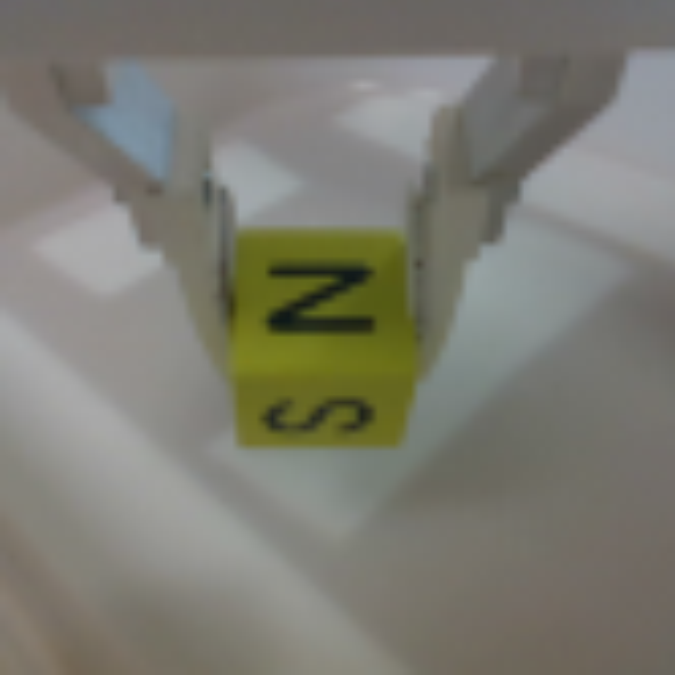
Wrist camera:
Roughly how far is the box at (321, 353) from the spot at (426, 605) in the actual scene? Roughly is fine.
It's about 6 centimeters.
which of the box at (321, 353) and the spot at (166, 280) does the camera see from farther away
Farther: the spot at (166, 280)
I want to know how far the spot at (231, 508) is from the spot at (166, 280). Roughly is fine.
Approximately 10 centimeters.
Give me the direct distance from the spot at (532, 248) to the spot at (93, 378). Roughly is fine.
15 centimeters or so.
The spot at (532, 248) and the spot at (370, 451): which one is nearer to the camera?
The spot at (370, 451), by the look of it.
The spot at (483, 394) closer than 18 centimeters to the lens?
No
